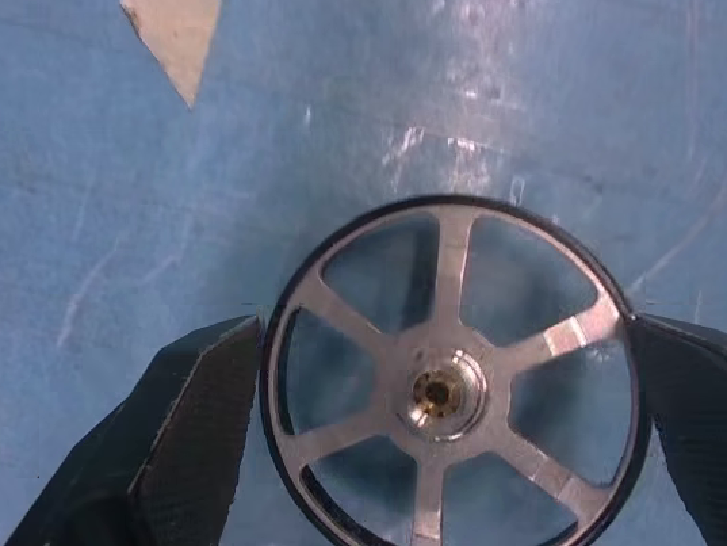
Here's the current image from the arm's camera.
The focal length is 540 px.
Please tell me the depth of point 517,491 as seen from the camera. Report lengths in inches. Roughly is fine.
Point 517,491 has a depth from the camera of 5 inches.
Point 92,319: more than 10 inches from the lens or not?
no
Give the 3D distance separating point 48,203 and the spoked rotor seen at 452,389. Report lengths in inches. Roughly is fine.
Measured in 3D, the distance from point 48,203 to the spoked rotor seen at 452,389 is 4 inches.
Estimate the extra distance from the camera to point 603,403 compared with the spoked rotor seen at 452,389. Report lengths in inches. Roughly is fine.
With the spoked rotor seen at 452,389 set to zero depth, point 603,403 sits at 1 inch.
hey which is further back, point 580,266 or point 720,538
In terms of distance to the camera, between point 580,266 and point 720,538 the larger belongs to point 580,266.
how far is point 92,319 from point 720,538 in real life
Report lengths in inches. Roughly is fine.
Point 92,319 lies at a distance from point 720,538 of about 6 inches.
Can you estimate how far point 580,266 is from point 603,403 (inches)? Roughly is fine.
The straight-line distance between point 603,403 and point 580,266 is 2 inches.
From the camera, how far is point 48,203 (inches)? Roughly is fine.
The distance from the camera to point 48,203 comes out to 5 inches.
